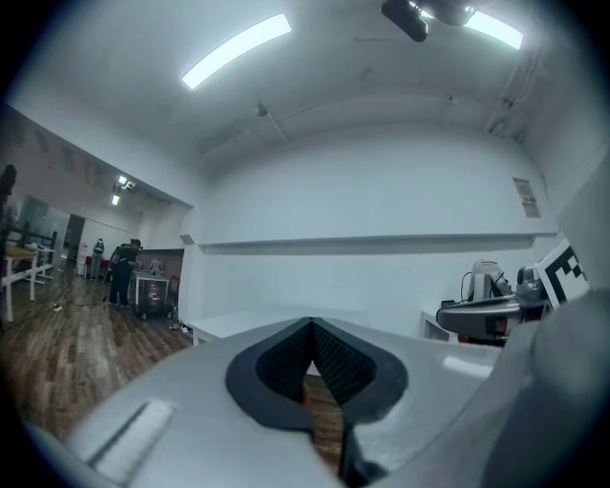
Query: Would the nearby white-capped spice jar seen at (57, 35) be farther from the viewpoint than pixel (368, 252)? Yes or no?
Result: Not visible
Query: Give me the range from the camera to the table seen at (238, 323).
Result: ~0.81 m
